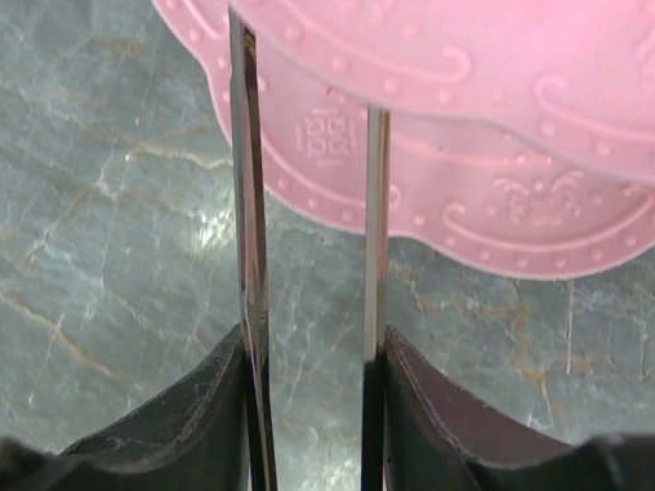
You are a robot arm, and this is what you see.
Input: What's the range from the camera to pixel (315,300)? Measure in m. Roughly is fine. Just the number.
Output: 0.22
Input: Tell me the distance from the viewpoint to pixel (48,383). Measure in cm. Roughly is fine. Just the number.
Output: 23
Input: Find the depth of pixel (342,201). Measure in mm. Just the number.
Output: 198
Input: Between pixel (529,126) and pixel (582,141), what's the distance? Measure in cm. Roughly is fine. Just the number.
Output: 1
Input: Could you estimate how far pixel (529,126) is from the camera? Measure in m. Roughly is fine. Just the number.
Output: 0.10
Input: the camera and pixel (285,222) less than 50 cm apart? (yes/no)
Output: Yes
